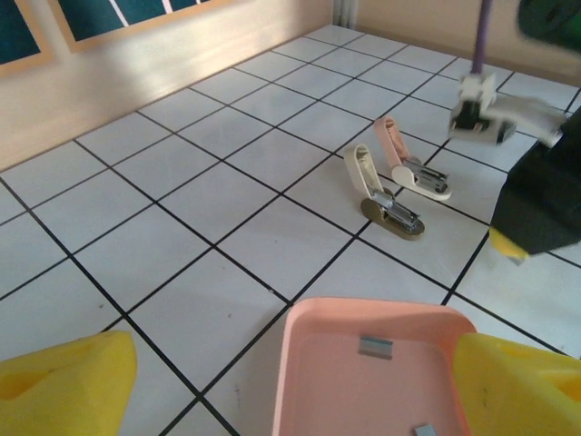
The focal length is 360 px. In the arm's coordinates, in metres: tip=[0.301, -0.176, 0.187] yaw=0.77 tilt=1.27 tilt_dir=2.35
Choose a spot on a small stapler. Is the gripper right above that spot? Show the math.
Small stapler: pixel (379, 208)
Going straight down, the gripper lands: below the picture
Offset right in the picture ~ 0.083 m
Offset up in the picture ~ 0.222 m
Picture right, in the arm's axes = (cos(yaw), sin(yaw)) = (cos(0.77), sin(0.77)) = (0.718, 0.696)
Picture up, in the arm's axes = (-sin(yaw), cos(yaw)) = (-0.696, 0.718)
Move = offset right * picture right + offset up * picture up = 0.083 * (0.718, 0.696) + 0.222 * (-0.696, 0.718) = (-0.095, 0.217) m
New position = tip + move = (0.301, -0.176) + (-0.095, 0.217) = (0.206, 0.041) m
Distance to move = sqrt((-0.095)**2 + 0.217**2) = 0.237 m
Lined up (within 0.02 m)? 0.237 >= 0.02, so no
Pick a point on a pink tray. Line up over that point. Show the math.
Pink tray: pixel (338, 391)
Going straight down, the gripper lands: below the picture
Offset right in the picture ~ 0.027 m
Offset up in the picture ~ 0.056 m
Picture right, in the arm's axes = (cos(yaw), sin(yaw)) = (cos(0.77), sin(0.77)) = (0.718, 0.696)
Picture up, in the arm's axes = (-sin(yaw), cos(yaw)) = (-0.696, 0.718)
Move = offset right * picture right + offset up * picture up = 0.027 * (0.718, 0.696) + 0.056 * (-0.696, 0.718) = (-0.020, 0.059) m
New position = tip + move = (0.301, -0.176) + (-0.020, 0.059) = (0.281, -0.117) m
Distance to move = sqrt((-0.020)**2 + 0.059**2) = 0.062 m
Lined up before moving (within 0.02 m)? 0.062 >= 0.02, so no
